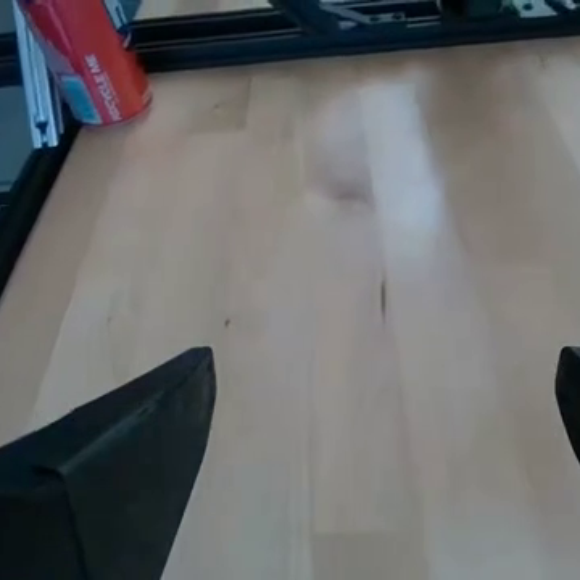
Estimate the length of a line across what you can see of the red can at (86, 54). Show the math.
Actual size ≈ 6.3 cm
Edge pixels: (50, 70), (128, 36)
Size in pixels = √((128 - 50)² + (70 - 36)²) = 85 px
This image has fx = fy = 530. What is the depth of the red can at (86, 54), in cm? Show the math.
Distance = focal length × actual size / size in pixels = 530 × 6.3 / 85 = 39.3 cm
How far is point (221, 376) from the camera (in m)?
0.27
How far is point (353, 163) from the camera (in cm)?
37.8
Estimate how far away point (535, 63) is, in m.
0.45
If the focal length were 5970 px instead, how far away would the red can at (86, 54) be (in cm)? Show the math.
Distance = focal length × actual size / size in pixels = 5970 × 6.3 / 85 = 442.5 cm
